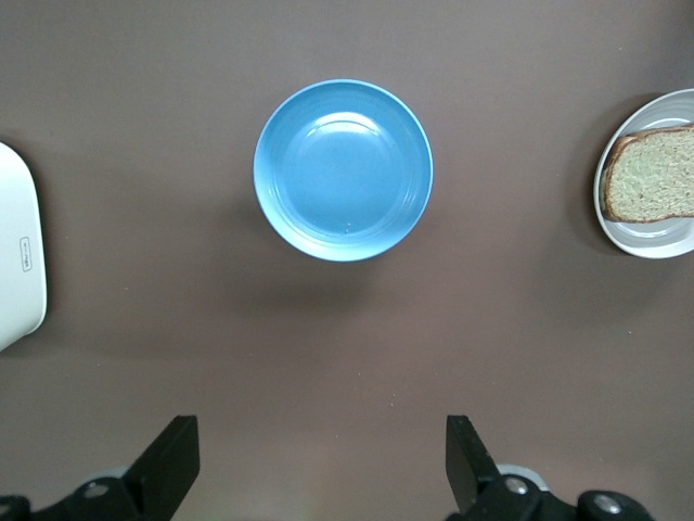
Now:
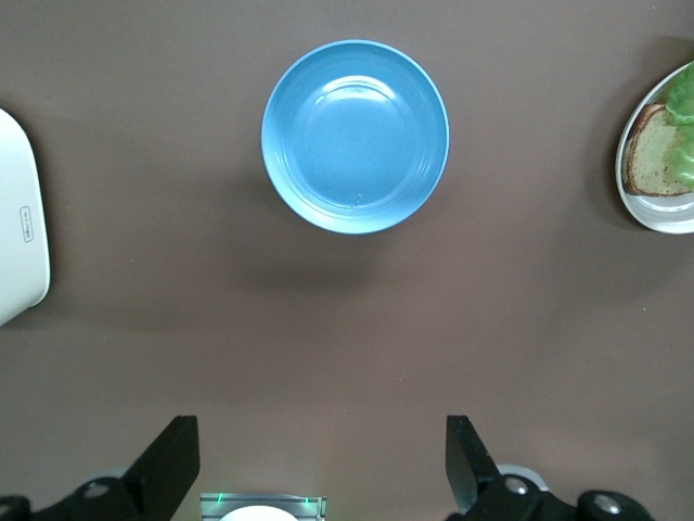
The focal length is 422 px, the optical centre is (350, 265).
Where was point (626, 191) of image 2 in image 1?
[605, 218]
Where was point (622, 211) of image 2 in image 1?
[603, 236]
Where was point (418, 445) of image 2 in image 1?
[411, 472]
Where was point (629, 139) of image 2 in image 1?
[605, 169]
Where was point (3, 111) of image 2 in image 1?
[7, 146]
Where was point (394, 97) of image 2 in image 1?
[380, 131]
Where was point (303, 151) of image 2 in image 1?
[293, 182]
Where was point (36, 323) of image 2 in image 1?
[31, 352]
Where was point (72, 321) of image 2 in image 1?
[66, 349]
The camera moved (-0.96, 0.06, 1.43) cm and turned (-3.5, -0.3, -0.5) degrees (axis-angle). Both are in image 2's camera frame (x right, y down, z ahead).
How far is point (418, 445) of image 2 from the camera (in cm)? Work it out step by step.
Same point in image 1: (411, 472)
Lens distortion: small
With the camera's turn undone = (411, 472) rotated by (3.5, 0.3, 0.5) degrees = (410, 442)
Parallax in x = 410 - 418 = -8 px, too small to triangulate
Depth ≈ 63.9 cm
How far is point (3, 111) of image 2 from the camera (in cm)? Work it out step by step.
Same point in image 1: (7, 146)
Lens distortion: small
With the camera's turn undone = (7, 146) rotated by (3.5, 0.3, 0.5) degrees = (5, 115)
Parallax in y = 115 - 111 = 4 px, too small to triangulate
Depth ≈ 41.8 cm
